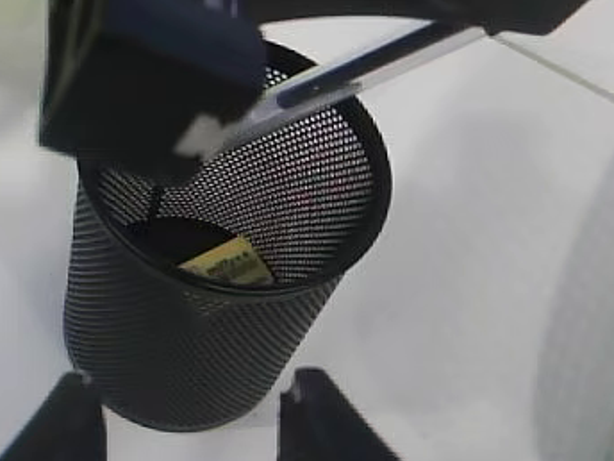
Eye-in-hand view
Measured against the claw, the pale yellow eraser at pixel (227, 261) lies right.
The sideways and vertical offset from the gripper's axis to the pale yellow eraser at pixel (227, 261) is 1.6 cm right and 7.0 cm down.
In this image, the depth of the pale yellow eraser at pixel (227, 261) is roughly 30.7 cm.
